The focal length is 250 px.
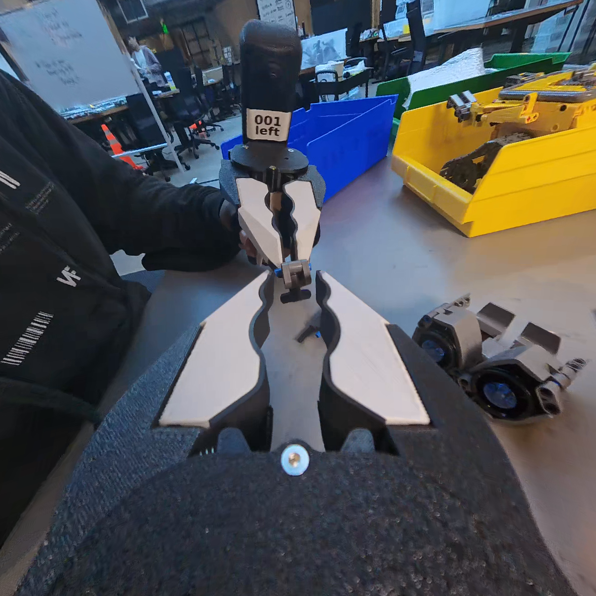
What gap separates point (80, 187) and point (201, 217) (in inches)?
5.37

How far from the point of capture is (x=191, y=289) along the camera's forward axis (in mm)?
334

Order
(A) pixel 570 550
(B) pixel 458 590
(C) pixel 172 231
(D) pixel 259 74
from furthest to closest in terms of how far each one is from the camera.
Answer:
(C) pixel 172 231
(D) pixel 259 74
(A) pixel 570 550
(B) pixel 458 590

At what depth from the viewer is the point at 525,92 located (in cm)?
26.6

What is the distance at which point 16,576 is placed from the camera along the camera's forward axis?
15.4 cm

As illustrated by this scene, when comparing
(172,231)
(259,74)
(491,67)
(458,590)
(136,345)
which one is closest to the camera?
(458,590)

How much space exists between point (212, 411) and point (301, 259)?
107mm

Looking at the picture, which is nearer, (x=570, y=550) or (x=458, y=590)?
(x=458, y=590)

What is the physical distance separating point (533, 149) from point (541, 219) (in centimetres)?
10.7

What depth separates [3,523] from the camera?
0.17 m

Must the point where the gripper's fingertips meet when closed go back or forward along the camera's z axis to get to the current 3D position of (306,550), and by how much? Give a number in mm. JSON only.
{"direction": "back", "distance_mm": 112}

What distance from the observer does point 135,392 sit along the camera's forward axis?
6.9 centimetres

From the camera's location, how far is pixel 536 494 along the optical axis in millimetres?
136

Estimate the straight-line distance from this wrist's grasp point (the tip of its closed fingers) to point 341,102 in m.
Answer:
0.57

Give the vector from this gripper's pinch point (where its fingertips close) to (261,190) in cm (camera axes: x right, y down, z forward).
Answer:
(-3.0, -7.4, 5.1)

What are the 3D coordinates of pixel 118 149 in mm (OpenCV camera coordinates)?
(-2280, -1878, 3169)

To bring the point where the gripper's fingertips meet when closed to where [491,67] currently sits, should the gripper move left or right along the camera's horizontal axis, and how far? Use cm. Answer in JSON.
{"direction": "right", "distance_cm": 46.4}

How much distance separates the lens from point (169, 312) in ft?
1.01

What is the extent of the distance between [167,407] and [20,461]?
205mm

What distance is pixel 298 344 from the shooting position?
238mm

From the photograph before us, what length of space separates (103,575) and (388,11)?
7.21m

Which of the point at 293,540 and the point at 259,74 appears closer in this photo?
the point at 293,540

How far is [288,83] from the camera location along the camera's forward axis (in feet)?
0.65

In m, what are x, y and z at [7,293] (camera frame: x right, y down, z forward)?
(-0.209, -0.003, 0.180)

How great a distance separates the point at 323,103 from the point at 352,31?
6616mm

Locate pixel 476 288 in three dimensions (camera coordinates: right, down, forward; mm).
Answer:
(174, -9, 243)

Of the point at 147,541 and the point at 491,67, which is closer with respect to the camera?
the point at 147,541
